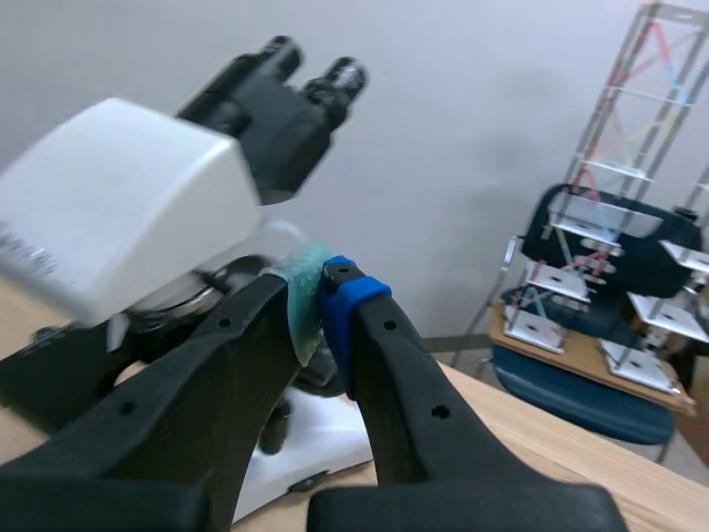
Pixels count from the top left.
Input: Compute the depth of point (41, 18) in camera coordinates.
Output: Looks like 0.937 meters.
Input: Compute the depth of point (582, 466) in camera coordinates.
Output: Looks like 0.509 meters.
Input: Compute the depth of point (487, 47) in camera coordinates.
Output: Looks like 1.181 meters.
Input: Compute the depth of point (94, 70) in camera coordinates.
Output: Looks like 1.007 meters.
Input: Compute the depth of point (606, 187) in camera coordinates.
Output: Looks like 1.187 meters.
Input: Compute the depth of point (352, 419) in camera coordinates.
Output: Looks like 0.447 meters.
